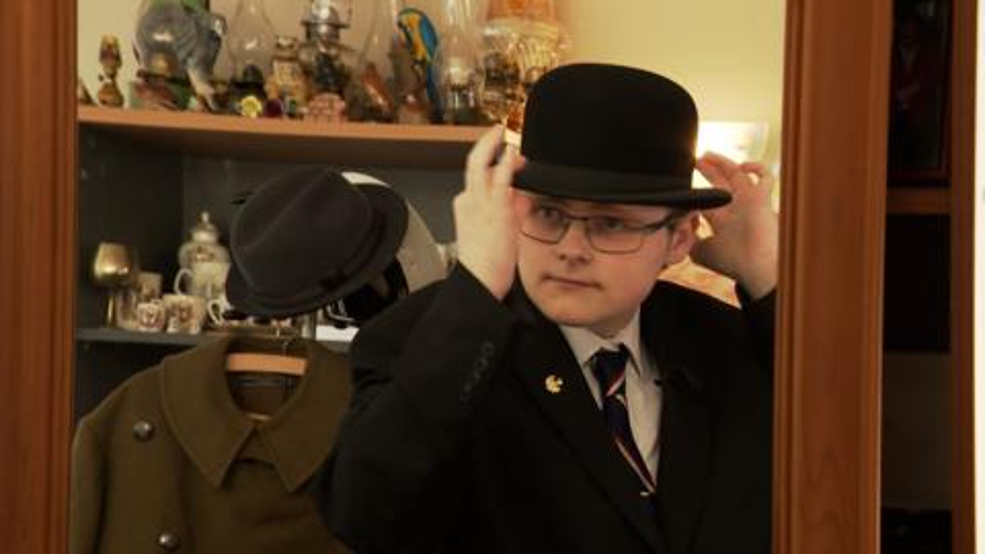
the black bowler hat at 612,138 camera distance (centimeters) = 188.0
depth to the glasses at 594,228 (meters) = 1.901
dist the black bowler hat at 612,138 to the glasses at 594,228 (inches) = 4.6
